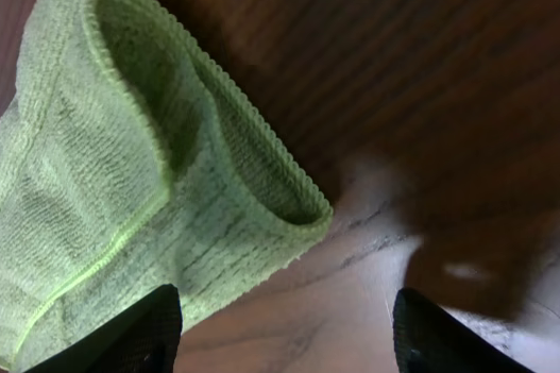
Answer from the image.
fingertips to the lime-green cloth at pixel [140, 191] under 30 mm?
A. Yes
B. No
B
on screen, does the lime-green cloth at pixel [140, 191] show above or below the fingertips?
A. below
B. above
B
